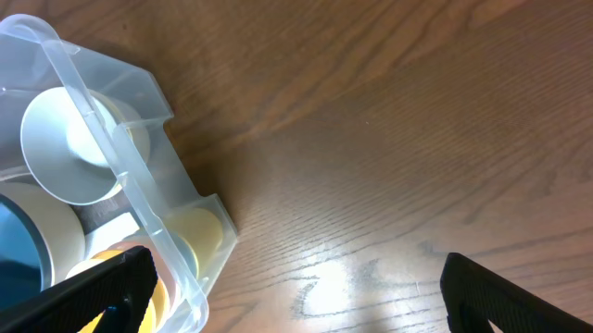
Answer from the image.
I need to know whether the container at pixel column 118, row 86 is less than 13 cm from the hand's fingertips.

no

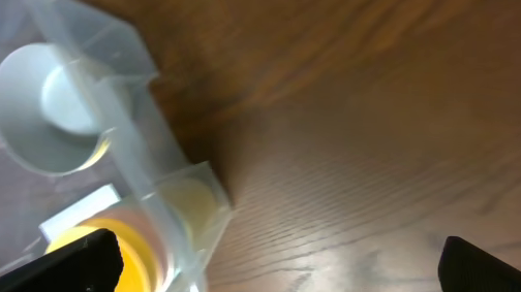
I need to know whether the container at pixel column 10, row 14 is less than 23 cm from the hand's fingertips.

no

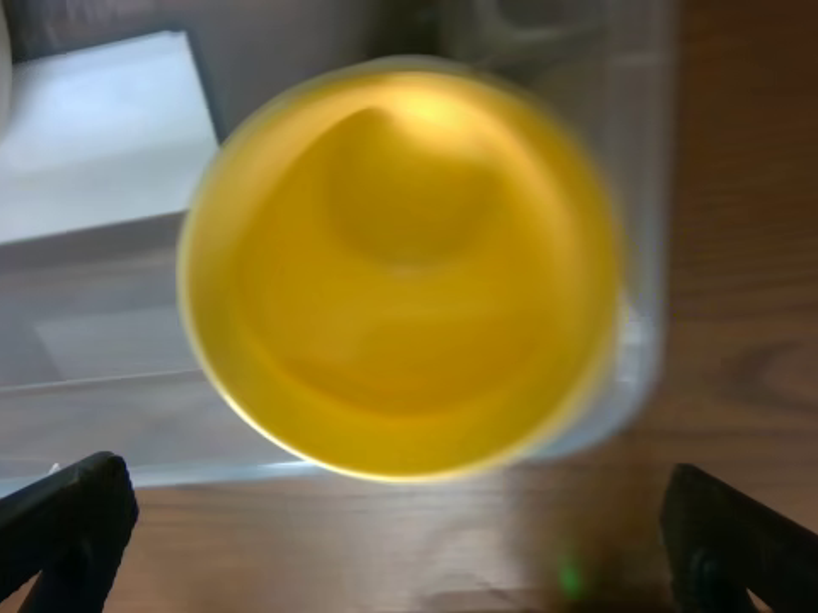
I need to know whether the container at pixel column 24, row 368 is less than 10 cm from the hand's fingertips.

no

